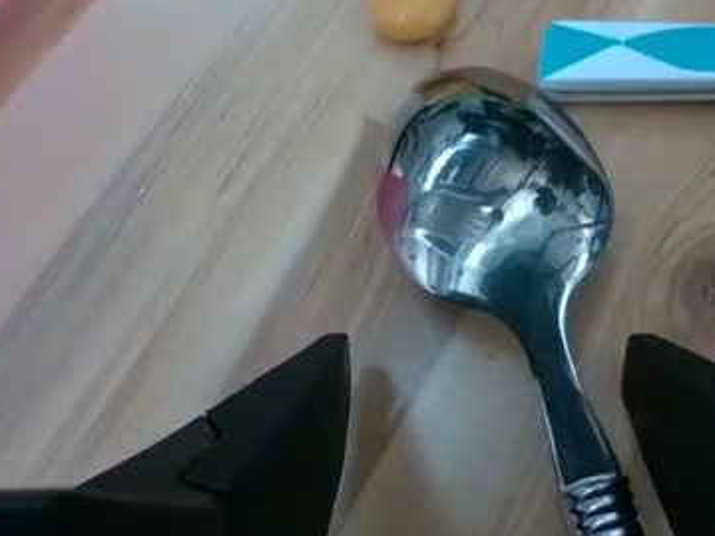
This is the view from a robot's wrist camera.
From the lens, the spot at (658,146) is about 12 cm away.
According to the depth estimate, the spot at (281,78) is 15 cm from the camera.
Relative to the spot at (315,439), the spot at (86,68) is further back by 8 cm.
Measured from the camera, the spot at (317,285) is 13 cm away.
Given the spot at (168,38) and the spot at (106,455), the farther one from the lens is the spot at (168,38).
